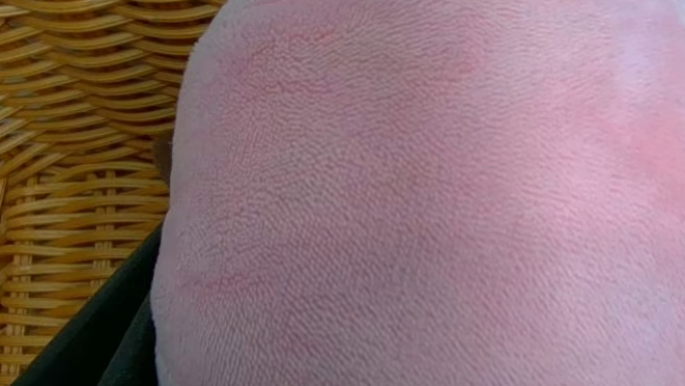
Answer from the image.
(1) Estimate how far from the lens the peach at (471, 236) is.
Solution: 0.063 meters.
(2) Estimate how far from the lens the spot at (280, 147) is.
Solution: 0.072 meters.
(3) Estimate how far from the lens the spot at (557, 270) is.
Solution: 0.061 meters.
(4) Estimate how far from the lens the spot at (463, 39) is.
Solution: 0.068 meters.
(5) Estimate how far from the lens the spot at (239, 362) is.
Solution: 0.069 meters.
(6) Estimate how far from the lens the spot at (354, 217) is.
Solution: 0.067 meters.
